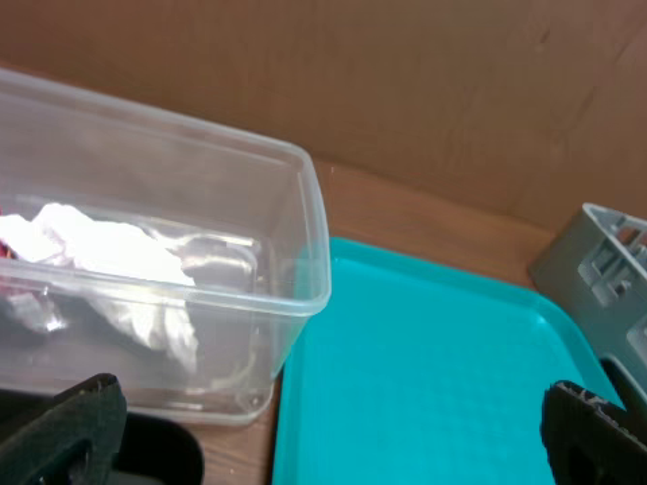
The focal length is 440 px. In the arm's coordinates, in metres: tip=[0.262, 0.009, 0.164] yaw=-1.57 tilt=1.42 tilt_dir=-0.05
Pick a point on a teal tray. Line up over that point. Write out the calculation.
Teal tray: at (434, 350)
Going straight down, the gripper lands: below the picture
Gap right in the picture ≈ 0.151 m
Gap up in the picture ≈ 0.198 m
Picture right, in the arm's axes = (cos(yaw), sin(yaw)) = (cos(-1.57), sin(-1.57)) = (0.001, -1.000)
Picture up, in the arm's axes = (-sin(yaw), cos(yaw)) = (1.000, 0.001)
Move = gap right * picture right + gap up * picture up = 0.151 * (0.001, -1.000) + 0.198 * (1.000, 0.001) = (0.198, -0.151) m
New position = tip + move = (0.262, 0.009) + (0.198, -0.151) = (0.460, -0.142) m
Length of the move = sqrt(0.198^2 + (-0.151)^2) = 0.249 m
Lined up before the move (within 0.02 m)? 0.249 >= 0.02, so no
